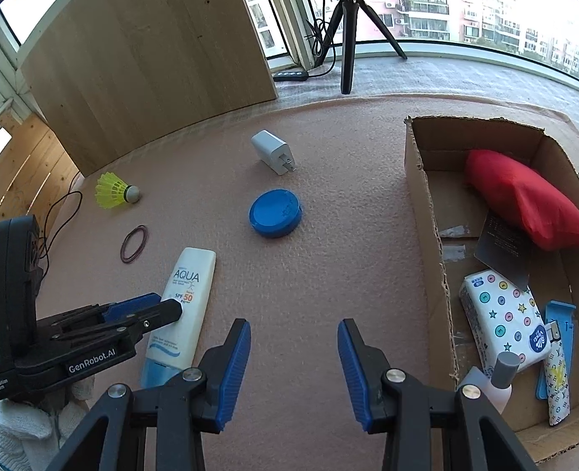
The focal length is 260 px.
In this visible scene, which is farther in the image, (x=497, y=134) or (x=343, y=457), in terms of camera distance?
(x=497, y=134)

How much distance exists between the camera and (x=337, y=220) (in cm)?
23.0

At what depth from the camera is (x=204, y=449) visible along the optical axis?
0.151 m

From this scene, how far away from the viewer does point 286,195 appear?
24.5 cm

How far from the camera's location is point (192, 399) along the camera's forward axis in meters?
0.063

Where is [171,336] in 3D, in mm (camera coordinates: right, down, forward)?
(-98, 81, 187)

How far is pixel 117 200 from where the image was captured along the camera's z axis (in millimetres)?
342

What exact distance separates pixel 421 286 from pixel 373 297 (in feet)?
0.128

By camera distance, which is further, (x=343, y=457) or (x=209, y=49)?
(x=209, y=49)

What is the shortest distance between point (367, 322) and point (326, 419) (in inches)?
3.06

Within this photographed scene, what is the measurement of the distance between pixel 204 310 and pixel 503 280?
0.237 metres

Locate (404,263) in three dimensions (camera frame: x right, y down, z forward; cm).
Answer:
(9.2, 2.1, 19.2)

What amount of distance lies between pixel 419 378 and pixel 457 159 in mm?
197

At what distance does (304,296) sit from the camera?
20.2 centimetres

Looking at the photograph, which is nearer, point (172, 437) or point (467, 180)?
point (172, 437)

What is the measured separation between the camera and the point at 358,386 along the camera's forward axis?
2.83 inches

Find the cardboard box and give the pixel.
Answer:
(418, 203)

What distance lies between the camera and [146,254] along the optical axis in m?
0.284
